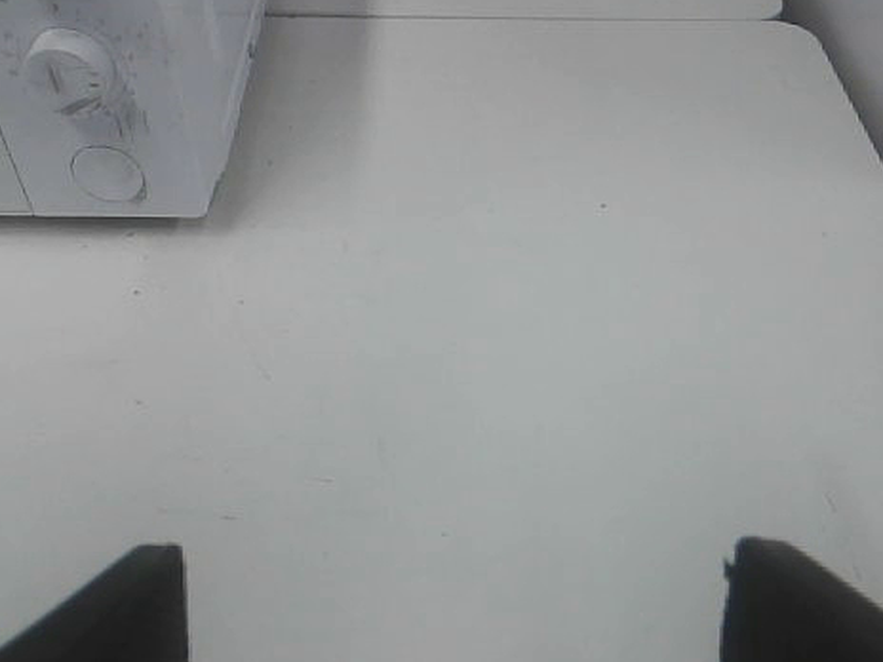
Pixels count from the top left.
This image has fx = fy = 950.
Operator: If the round white knob at (69, 67) had to go to where the microwave at (31, 77) is, what would the move be in the camera's left/right, up/down and forward/back directions? Use centimeters.
Robot: Left: 1.9 centimetres, down: 0.3 centimetres, forward: 0.4 centimetres.
Operator: In the camera view, which horizontal direction from the round button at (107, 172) is the gripper in?
Robot: Right.
Operator: Against the round white knob, is the round button down or up in the picture?
Robot: Down.
